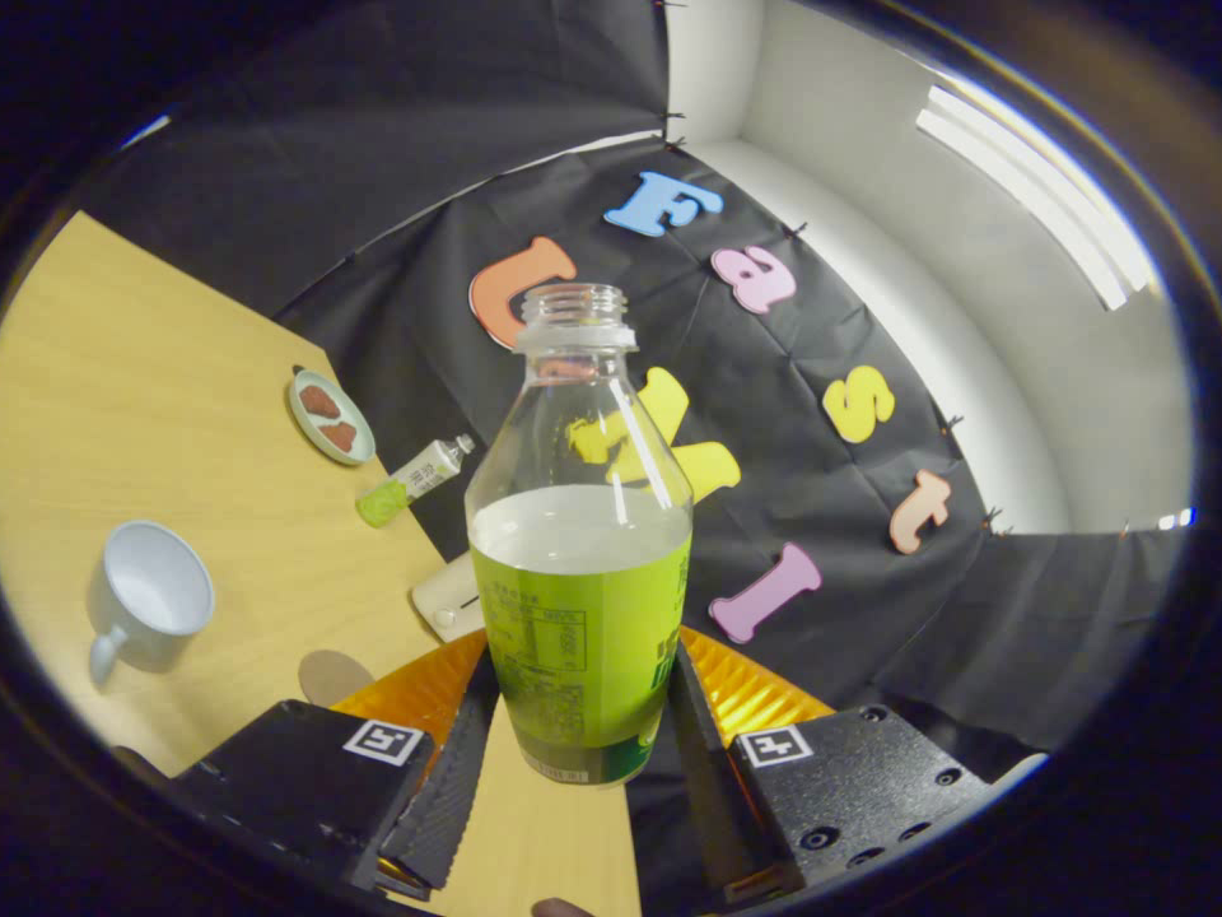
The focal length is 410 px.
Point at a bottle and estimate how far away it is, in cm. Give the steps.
Location: (582, 492)
Edges: (467, 533), (690, 533)
Span in the image = 690 - 467 = 223 px
Physical span ~ 5.6 cm
Depth = focal length * physical span / span in the image = 410 * 5.6 / 223 = 10.3 cm
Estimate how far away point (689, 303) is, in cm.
91.2
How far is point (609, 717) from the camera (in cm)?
10.1
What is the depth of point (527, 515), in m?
0.09
